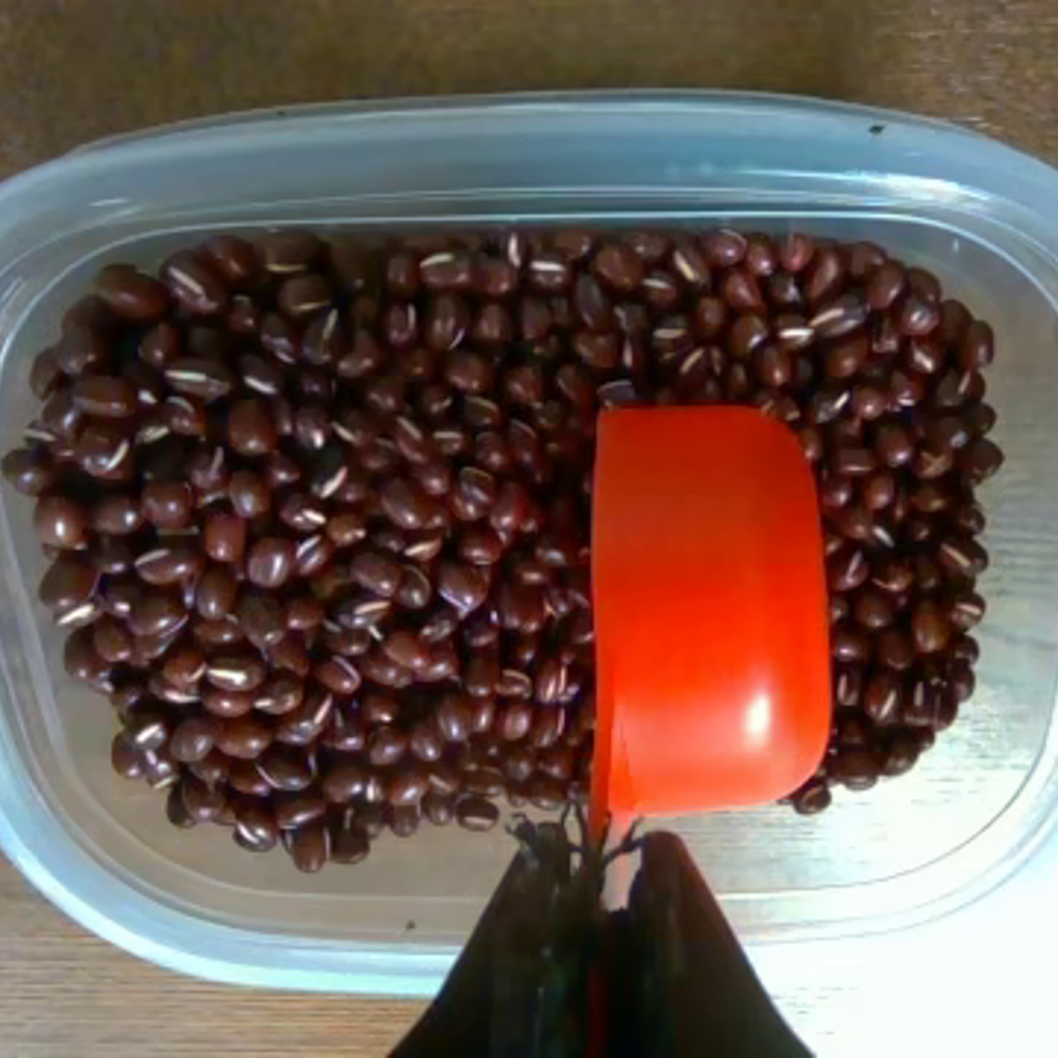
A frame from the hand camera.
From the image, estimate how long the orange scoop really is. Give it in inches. ~2.0 in
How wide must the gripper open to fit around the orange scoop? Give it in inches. ~1.1 in
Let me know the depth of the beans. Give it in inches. ~5.3 in
